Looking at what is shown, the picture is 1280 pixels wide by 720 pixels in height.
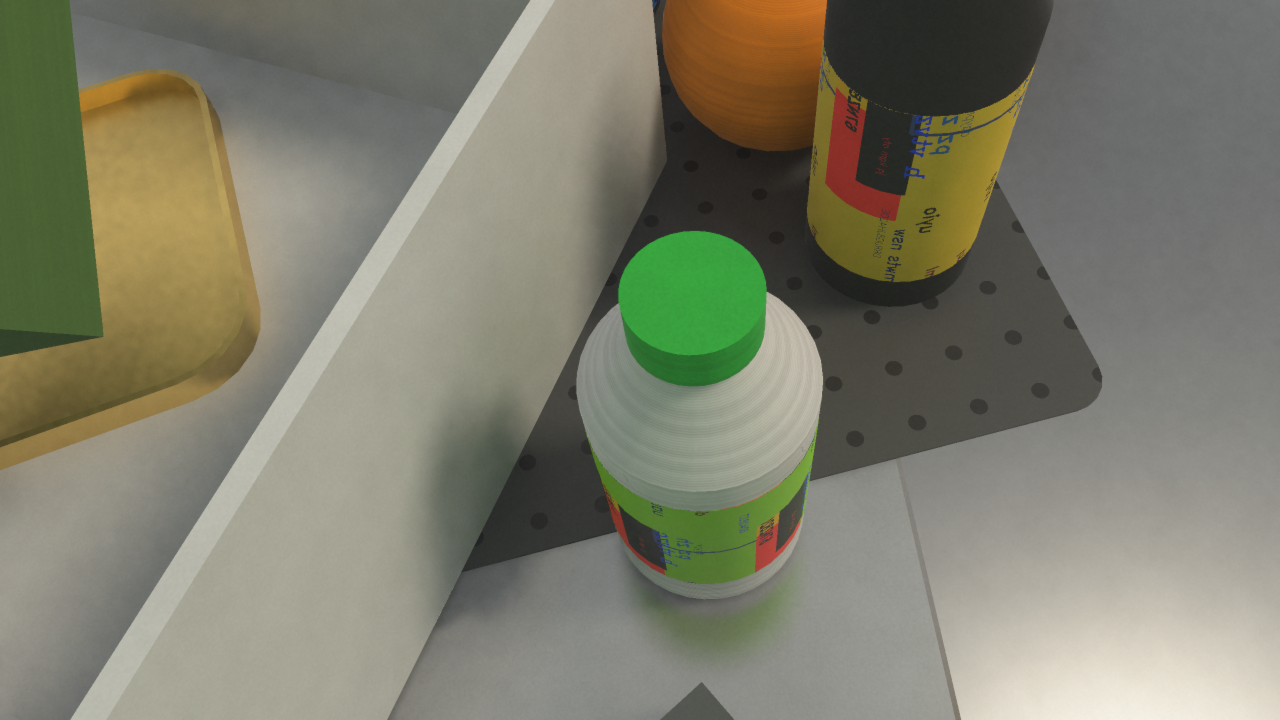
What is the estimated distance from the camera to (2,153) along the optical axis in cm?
22.3

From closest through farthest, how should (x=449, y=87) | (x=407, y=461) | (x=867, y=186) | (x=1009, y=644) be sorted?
(x=407, y=461) < (x=867, y=186) < (x=449, y=87) < (x=1009, y=644)

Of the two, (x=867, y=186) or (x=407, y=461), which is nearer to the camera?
(x=407, y=461)

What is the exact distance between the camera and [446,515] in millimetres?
279

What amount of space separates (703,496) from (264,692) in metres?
0.103

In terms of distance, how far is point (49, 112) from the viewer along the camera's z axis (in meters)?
0.238

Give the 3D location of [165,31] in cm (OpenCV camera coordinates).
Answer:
(-20.0, -13.9, 42.4)

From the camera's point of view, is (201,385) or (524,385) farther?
(201,385)

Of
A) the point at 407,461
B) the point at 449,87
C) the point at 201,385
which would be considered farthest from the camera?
the point at 449,87

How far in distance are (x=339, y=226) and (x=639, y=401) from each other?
19.7 centimetres

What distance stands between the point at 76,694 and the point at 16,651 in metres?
0.026

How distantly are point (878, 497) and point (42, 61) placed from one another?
0.250 metres

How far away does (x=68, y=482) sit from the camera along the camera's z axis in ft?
1.069

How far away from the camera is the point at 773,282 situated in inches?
13.54

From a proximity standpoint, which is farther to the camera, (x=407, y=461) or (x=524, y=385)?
(x=524, y=385)

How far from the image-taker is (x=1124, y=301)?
1322mm

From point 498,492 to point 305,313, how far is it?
10.0cm

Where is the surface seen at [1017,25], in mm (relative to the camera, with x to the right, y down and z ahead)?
(91, -80, 241)

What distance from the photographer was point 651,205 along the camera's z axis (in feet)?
1.197

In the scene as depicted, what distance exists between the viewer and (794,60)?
0.315 meters

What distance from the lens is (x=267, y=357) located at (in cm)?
34.3

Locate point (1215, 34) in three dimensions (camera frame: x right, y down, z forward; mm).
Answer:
(881, -498, 1537)

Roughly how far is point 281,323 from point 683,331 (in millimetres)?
202
